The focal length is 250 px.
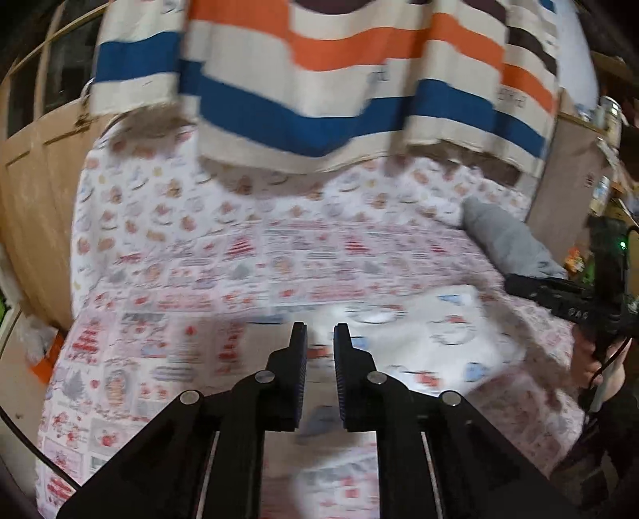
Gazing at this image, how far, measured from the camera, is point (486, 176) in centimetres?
49.6

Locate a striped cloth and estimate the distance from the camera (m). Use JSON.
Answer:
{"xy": [320, 80], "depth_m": 0.261}

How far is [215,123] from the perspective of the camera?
265 millimetres

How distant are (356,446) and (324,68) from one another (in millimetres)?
417

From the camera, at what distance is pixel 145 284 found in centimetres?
24.7

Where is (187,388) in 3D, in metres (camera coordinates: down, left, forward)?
(0.100, 0.108, 0.164)

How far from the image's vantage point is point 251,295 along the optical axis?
0.259m

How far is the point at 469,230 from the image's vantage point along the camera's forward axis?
20.14 inches

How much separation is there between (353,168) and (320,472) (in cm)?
42.9

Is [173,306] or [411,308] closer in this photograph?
[411,308]

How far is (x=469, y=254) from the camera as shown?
17.18 inches

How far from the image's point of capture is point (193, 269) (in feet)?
0.936

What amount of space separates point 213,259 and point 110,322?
0.162 metres

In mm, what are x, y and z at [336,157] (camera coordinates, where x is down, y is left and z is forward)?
(-173, -28, 359)

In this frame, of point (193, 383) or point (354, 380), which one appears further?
point (193, 383)

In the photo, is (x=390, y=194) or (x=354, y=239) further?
(x=390, y=194)

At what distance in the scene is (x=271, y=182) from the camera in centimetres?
39.9

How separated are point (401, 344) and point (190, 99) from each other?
454 millimetres

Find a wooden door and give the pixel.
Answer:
(36, 192)

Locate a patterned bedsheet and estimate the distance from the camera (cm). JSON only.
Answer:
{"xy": [240, 272], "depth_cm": 28.9}
